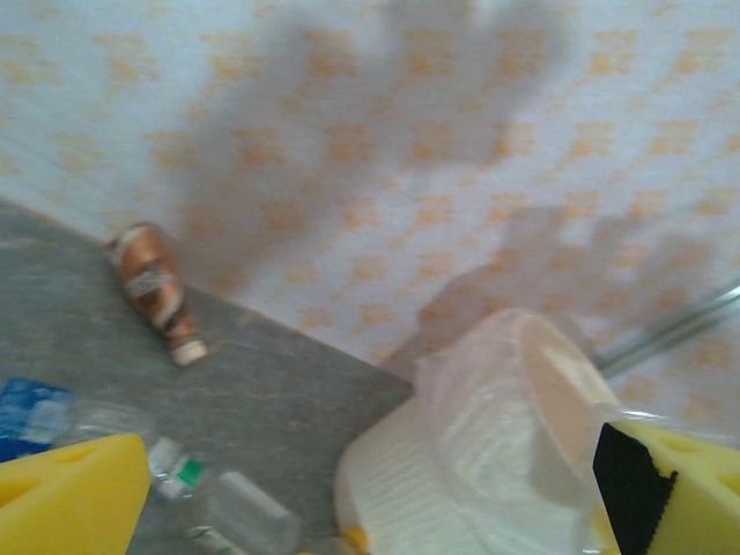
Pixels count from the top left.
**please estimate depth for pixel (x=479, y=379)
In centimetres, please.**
Estimated at 43.6 cm.

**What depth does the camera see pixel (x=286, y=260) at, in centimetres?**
Its depth is about 60.6 cm.

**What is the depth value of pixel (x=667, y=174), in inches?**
22.1 in or so.

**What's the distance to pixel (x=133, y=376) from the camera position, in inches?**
Approximately 18.9 in.

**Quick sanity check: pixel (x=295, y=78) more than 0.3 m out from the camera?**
Yes

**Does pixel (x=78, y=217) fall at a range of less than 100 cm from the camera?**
Yes

